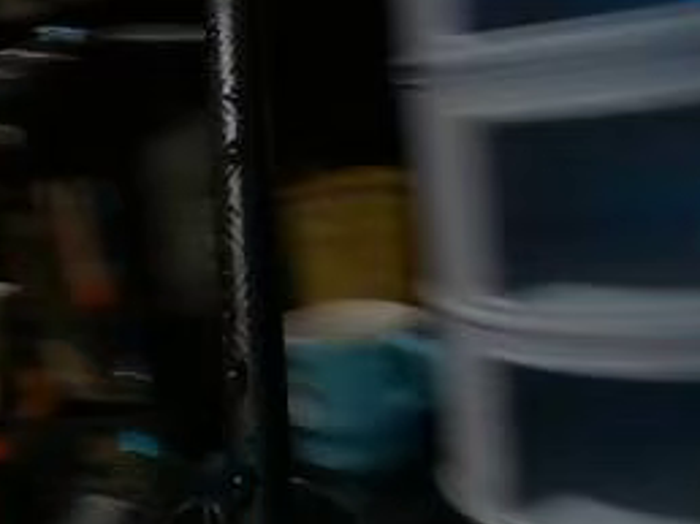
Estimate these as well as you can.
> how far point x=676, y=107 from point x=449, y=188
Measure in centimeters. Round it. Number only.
10
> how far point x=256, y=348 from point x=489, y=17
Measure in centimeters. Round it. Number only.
41
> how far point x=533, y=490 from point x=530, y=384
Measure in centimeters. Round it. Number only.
5
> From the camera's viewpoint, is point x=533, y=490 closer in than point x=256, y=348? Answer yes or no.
no
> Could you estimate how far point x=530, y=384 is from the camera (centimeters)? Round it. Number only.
51
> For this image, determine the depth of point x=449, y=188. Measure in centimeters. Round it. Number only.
51
